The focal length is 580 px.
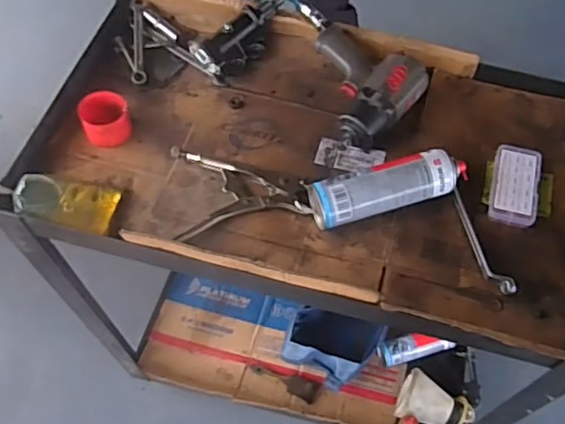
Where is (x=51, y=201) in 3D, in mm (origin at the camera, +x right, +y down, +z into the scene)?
(-310, -13, 818)

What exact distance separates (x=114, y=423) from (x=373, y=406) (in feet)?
2.126

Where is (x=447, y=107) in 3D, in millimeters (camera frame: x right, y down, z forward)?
(260, -165, 909)

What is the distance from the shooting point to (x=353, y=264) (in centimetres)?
77.2

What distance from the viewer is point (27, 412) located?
1.500 m

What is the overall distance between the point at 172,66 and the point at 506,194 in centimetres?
56.5

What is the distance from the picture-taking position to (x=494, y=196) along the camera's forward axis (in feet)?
2.666

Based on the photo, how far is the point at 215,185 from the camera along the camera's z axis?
84.1cm

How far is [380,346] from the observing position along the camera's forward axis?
1.427m

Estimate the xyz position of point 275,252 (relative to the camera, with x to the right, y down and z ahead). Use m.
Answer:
(-0.009, 0.055, 0.786)

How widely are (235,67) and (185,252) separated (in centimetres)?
34.5

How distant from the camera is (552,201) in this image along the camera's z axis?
81.9cm

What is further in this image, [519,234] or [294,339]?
[294,339]

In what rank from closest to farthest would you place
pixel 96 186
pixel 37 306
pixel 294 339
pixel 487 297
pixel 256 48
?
pixel 487 297 < pixel 96 186 < pixel 256 48 < pixel 294 339 < pixel 37 306

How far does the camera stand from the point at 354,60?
0.901m

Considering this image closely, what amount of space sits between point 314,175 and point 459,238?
223 millimetres

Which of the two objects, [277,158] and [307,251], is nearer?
[307,251]

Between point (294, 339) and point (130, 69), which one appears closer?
point (130, 69)

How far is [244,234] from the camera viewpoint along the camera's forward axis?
802 millimetres

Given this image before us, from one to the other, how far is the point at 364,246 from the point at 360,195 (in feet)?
0.239

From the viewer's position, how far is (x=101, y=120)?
874 millimetres

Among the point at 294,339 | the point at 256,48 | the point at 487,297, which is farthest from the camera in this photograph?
the point at 294,339

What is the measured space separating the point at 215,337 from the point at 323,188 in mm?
861
